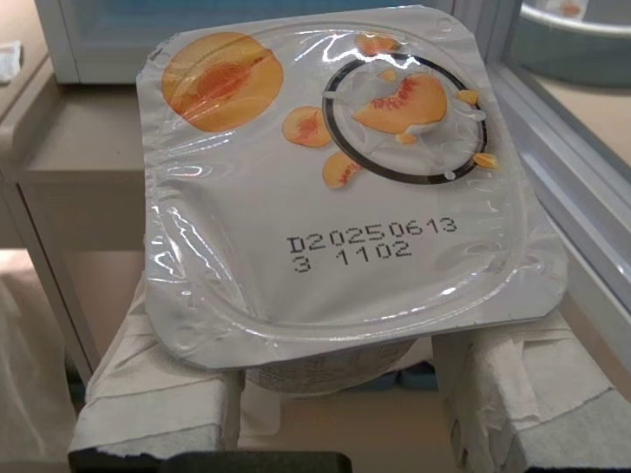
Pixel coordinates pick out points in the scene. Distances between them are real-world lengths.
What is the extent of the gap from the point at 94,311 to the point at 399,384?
46.6cm

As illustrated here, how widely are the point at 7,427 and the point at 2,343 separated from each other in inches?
5.02

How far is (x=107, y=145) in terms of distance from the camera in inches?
18.55

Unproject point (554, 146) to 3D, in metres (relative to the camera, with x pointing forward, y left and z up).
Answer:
(0.359, -0.148, 0.056)

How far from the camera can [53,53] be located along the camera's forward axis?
0.496 m

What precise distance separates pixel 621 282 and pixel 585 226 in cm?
4.0

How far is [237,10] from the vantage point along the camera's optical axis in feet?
1.822

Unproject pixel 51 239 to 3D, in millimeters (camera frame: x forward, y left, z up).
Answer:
(513, 247, -3)

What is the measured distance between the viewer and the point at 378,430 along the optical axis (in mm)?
832

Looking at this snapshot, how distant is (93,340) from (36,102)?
11.00 inches

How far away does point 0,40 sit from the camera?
61.7 centimetres

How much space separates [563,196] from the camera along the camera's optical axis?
34.6 cm

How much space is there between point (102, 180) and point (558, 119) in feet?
1.136

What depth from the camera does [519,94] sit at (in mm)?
403

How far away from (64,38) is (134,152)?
0.424ft

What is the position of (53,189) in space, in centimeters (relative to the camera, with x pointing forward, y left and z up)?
(46.5, 22.3, 4.0)

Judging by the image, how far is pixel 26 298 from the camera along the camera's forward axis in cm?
73.7

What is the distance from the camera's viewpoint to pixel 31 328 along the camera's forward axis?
2.462 feet
